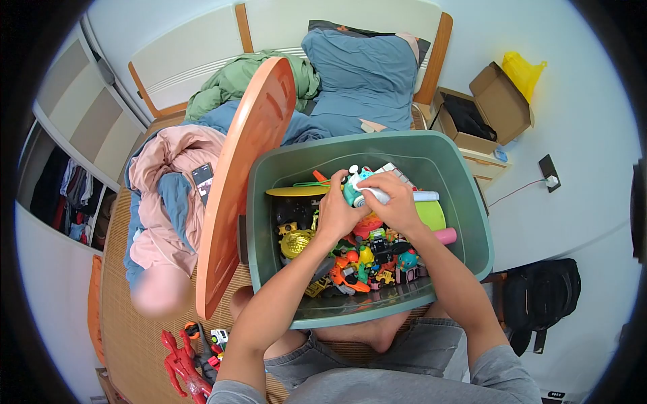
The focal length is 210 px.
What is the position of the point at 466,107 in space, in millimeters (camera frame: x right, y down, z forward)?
(603, -459, 696)

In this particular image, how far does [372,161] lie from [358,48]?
439mm

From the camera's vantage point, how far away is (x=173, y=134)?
48.4 centimetres

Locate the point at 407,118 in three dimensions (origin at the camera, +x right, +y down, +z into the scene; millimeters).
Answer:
(289, -352, 701)

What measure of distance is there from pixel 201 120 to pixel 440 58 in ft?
3.41

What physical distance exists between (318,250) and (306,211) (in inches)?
7.83

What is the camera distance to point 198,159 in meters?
0.54

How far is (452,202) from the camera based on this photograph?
0.48 meters

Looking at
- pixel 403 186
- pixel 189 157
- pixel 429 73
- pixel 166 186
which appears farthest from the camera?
pixel 429 73

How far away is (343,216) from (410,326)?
420 mm

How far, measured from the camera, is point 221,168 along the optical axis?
0.24 m

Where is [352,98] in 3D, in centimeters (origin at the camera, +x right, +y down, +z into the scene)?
(7.7, -41.5, 68.4)

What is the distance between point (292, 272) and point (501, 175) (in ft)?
3.27

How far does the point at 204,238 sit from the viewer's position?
256 mm

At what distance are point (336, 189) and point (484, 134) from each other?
0.72 m

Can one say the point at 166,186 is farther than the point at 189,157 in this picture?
No

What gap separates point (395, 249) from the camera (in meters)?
0.47

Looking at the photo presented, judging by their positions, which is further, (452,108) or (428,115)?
(428,115)

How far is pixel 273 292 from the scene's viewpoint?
0.29 metres

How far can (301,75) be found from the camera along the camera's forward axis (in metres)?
0.66

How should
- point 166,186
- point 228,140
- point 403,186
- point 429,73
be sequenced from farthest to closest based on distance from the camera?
point 429,73 → point 166,186 → point 403,186 → point 228,140

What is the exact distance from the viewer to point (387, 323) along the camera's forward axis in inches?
19.99

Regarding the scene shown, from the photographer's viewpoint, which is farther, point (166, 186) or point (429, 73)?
point (429, 73)
